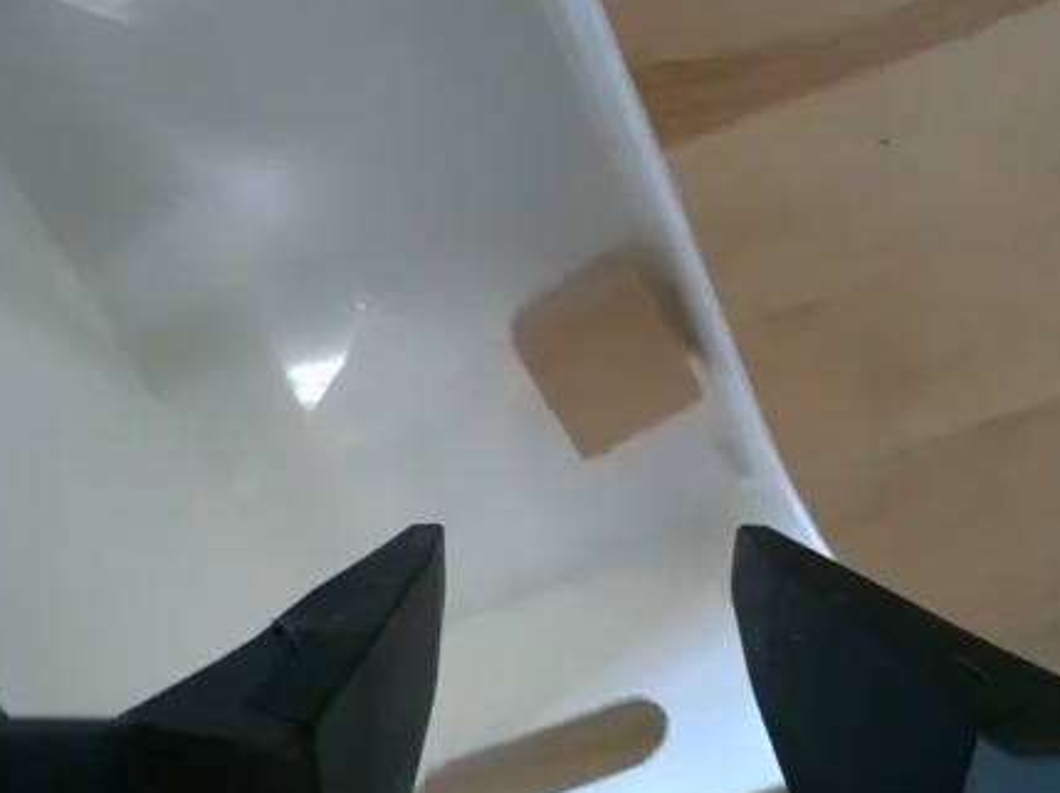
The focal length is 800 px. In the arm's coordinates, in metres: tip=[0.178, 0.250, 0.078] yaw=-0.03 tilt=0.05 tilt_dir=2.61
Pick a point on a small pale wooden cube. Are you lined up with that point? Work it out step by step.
Small pale wooden cube: pixel (599, 334)
Where the gripper would land: (590, 418)
Error right in the picture ~ 0.001 m
Error up in the picture ~ 0.018 m
Picture right, in the arm's axes = (cos(yaw), sin(yaw)) = (cos(-0.03), sin(-0.03)) = (1.000, -0.030)
Picture up, in the arm's axes = (-sin(yaw), cos(yaw)) = (0.030, 1.000)
Move = error right * picture right + error up * picture up = 0.001 * (1.000, -0.030) + 0.018 * (0.030, 1.000) = (0.002, 0.018) m
New position = tip + move = (0.178, 0.250) + (0.002, 0.018) = (0.180, 0.268) m
Length of the move = sqrt(0.002**2 + 0.018**2) = 0.018 m
Lined up (within 0.02 m)? 0.018 < 0.02, so yes
